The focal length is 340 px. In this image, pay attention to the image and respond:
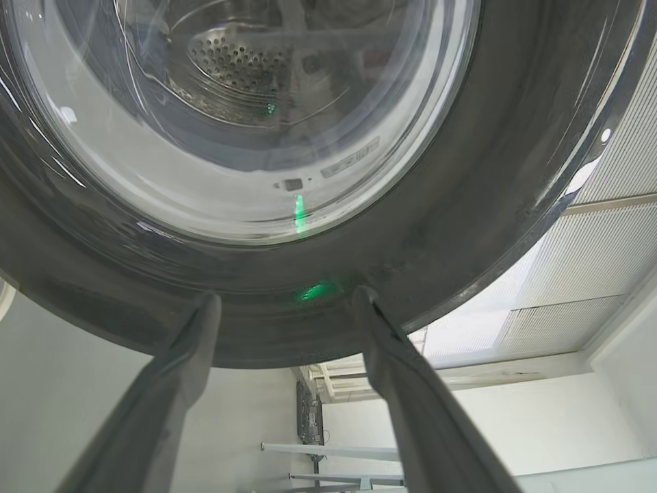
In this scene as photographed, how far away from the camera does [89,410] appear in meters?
0.546

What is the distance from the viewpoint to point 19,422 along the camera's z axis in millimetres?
412

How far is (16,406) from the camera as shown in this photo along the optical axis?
1.348ft

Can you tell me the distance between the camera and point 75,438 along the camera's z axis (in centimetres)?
50.4

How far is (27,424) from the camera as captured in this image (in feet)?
1.386

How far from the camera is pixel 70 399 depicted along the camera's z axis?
50.5 centimetres
